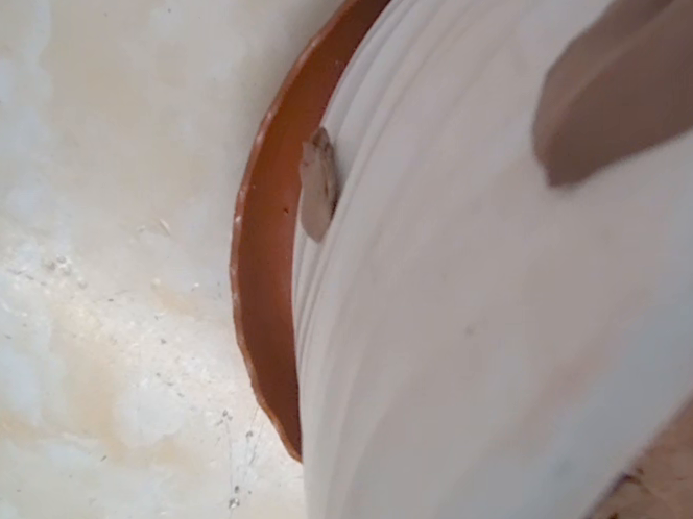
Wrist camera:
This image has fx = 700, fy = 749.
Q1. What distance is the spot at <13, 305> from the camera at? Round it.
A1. Roughly 22 centimeters.

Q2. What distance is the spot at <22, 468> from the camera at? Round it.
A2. Roughly 25 centimeters.

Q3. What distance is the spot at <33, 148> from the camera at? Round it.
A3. Roughly 20 centimeters.

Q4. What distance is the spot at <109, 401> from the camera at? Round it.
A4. Roughly 24 centimeters.

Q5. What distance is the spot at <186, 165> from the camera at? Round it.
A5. Roughly 21 centimeters.

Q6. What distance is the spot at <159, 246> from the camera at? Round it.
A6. Roughly 22 centimeters.

